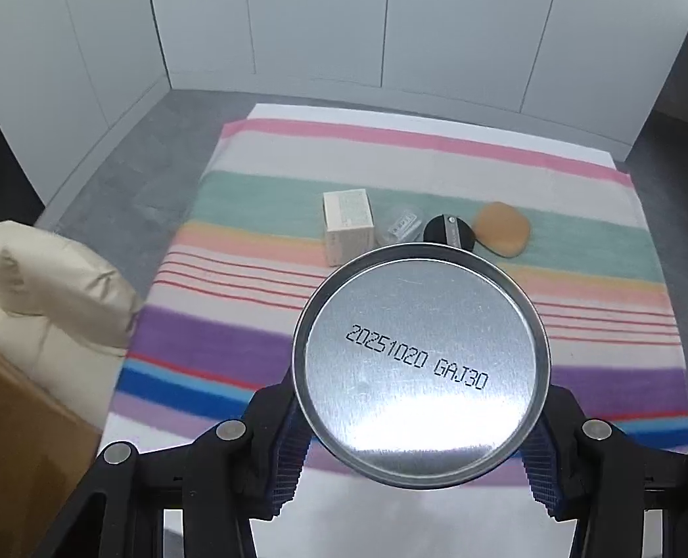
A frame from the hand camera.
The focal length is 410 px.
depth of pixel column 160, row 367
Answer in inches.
13.4 inches.
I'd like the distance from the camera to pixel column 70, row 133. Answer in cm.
102.8 centimetres.
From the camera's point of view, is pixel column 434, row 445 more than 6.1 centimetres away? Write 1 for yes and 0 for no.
1
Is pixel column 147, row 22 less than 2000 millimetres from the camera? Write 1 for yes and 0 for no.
1
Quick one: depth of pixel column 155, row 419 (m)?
0.314 metres.
